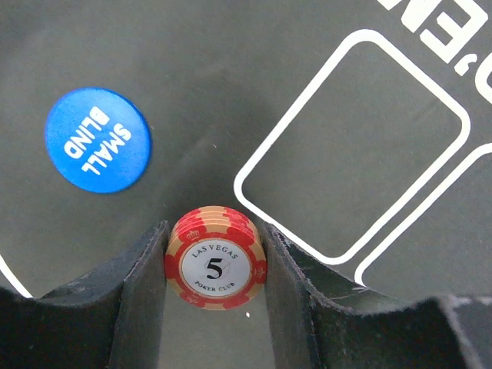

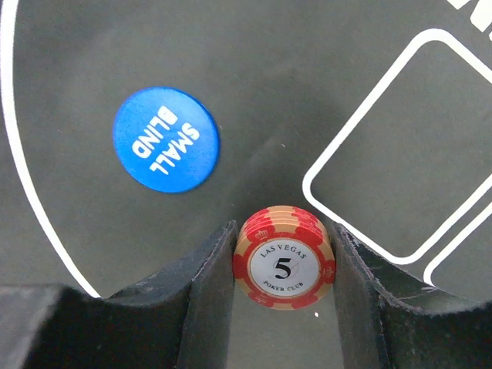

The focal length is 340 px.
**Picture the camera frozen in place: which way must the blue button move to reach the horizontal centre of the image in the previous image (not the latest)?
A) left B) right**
B)

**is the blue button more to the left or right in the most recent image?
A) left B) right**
A)

